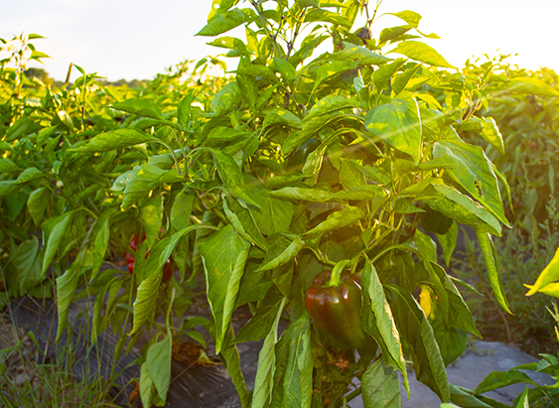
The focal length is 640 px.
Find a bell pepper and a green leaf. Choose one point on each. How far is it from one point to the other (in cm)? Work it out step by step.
Bell pepper: at (338, 308), depth: about 73.6 cm
Green leaf: at (223, 276), depth: about 75.3 cm
Gap in the image plane: about 13.6 cm
Depth gap = 75.3 - 73.6 = 1.7 cm
Distance = sqrt(gap in the image plane^2 + depth gap^2) = sqrt(13.6^2 + 1.7^2) = 13.7 cm
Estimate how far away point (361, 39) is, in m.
0.856
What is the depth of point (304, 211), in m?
0.849
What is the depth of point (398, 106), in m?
0.640
